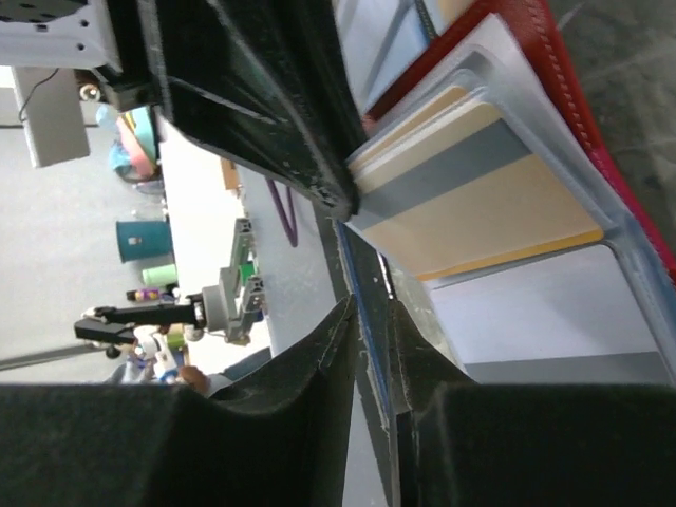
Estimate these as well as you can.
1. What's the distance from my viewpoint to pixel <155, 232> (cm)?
The camera is 273.7cm from pixel <155, 232>.
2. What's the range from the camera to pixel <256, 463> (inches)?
Looks like 2.1in.
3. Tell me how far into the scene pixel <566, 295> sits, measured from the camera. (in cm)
Depth: 14.6cm.
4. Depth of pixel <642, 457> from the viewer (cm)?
Its depth is about 2.8cm.
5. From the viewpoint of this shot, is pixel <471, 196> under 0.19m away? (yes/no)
yes
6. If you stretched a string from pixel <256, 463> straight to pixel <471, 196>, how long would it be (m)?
My estimate is 0.107m.
